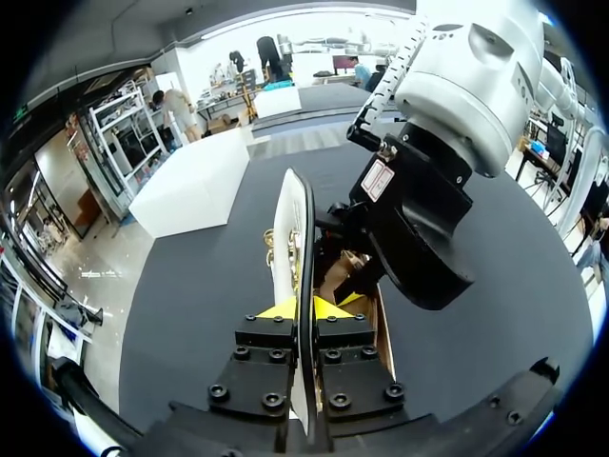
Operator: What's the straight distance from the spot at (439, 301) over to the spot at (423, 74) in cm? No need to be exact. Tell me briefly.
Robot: Around 14 centimetres.
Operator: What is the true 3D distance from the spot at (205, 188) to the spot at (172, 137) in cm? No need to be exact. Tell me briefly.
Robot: The distance is about 417 centimetres.
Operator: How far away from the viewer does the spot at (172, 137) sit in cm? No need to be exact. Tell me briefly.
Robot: 326 centimetres.
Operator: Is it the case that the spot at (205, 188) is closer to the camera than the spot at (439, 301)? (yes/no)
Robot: No.
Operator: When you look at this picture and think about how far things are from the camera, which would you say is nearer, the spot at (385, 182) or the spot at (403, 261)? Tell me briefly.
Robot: The nearer one is the spot at (403, 261).
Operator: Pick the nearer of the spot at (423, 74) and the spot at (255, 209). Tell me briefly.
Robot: It looks like the spot at (423, 74) is nearer.
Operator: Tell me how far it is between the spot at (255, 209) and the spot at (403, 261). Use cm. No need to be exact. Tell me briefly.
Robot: Just about 48 centimetres.
